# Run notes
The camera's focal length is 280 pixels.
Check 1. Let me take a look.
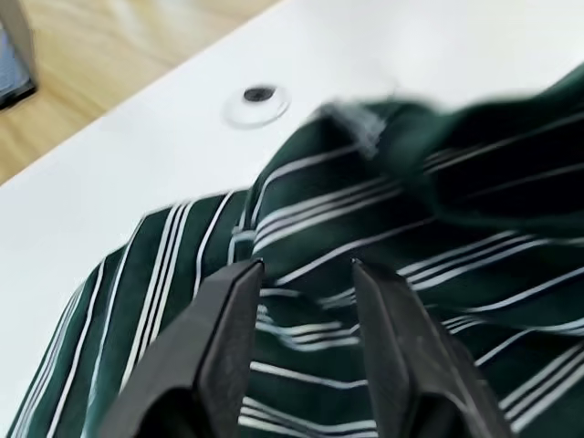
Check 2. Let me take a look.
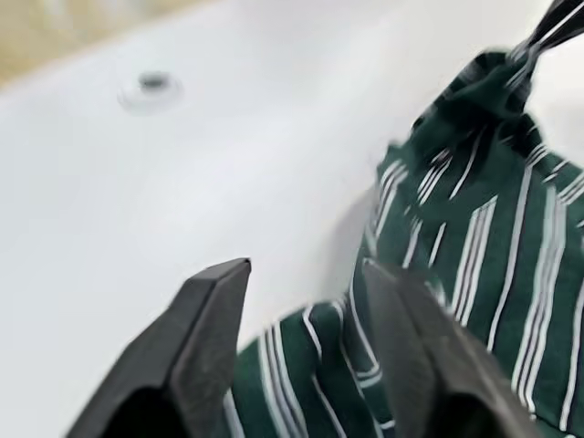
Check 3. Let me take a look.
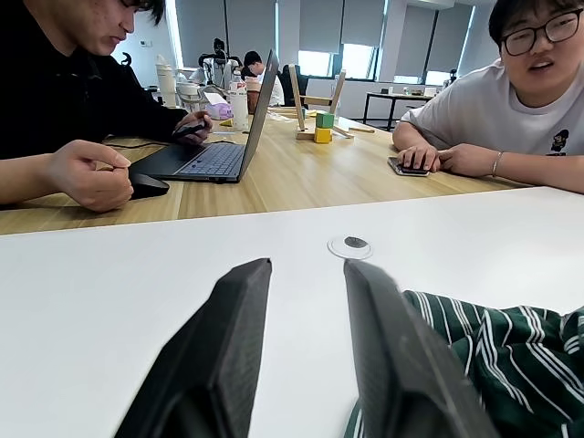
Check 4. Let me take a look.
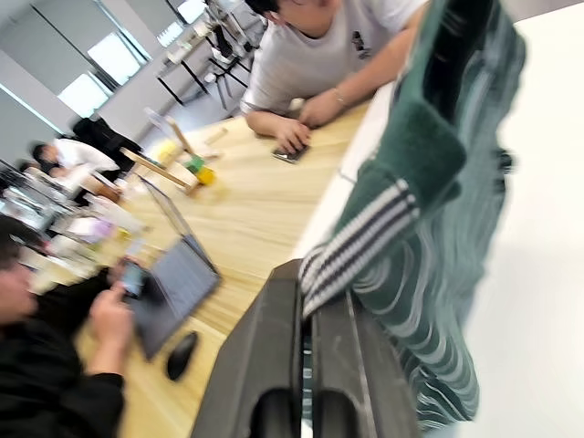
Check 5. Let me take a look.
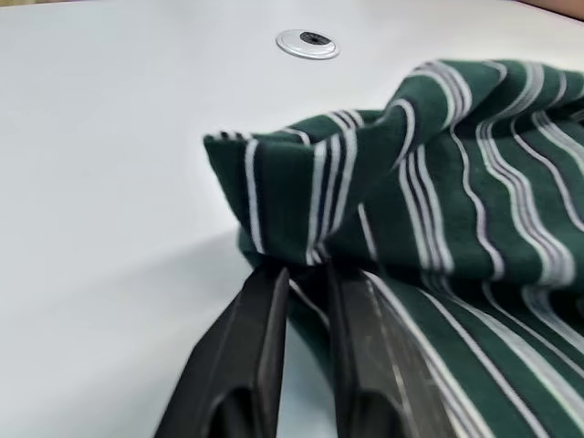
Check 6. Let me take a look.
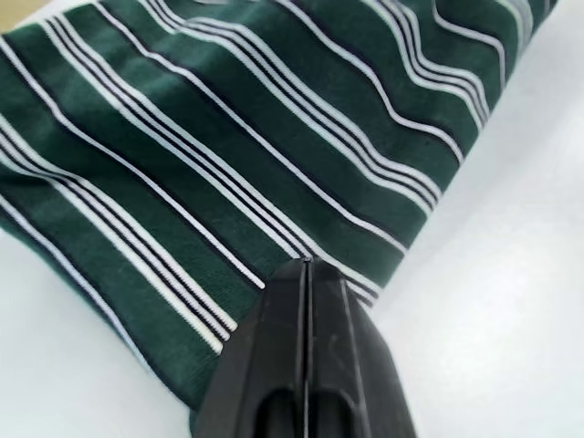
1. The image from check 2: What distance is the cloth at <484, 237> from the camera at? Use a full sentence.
The cloth at <484, 237> is at a depth of 16.3 centimeters.
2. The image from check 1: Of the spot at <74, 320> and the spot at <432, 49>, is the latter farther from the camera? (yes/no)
yes
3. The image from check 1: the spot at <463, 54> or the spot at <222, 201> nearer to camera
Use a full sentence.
Of the spot at <463, 54> and the spot at <222, 201>, the lower depth value goes to the spot at <222, 201>.
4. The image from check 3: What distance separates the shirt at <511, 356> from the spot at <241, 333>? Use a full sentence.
Between the shirt at <511, 356> and the spot at <241, 333>, the distance is 19.7 centimeters.
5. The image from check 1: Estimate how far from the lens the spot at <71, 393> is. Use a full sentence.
From the lens, the spot at <71, 393> is about 13.7 centimeters away.
